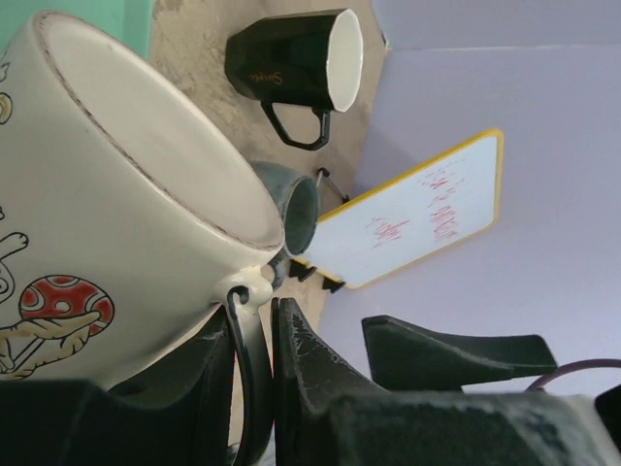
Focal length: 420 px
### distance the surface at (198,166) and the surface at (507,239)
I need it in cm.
Roughly 67.9 centimetres

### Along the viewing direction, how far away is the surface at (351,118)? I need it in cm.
Roughly 71.7 centimetres

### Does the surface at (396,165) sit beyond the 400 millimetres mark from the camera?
Yep

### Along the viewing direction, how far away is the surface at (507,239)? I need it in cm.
Roughly 72.5 centimetres

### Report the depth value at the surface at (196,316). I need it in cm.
Roughly 11.3 centimetres

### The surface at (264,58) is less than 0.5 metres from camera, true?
Yep

